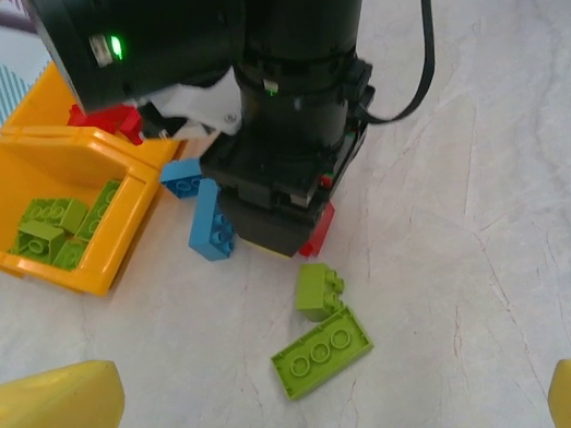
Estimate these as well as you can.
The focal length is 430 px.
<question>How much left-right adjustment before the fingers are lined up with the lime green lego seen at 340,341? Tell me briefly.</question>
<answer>0.005 m to the right, approximately.</answer>
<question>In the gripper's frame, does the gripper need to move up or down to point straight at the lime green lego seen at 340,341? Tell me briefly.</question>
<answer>Go down.</answer>
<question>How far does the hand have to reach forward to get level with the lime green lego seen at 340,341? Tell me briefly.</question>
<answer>0.152 m.</answer>
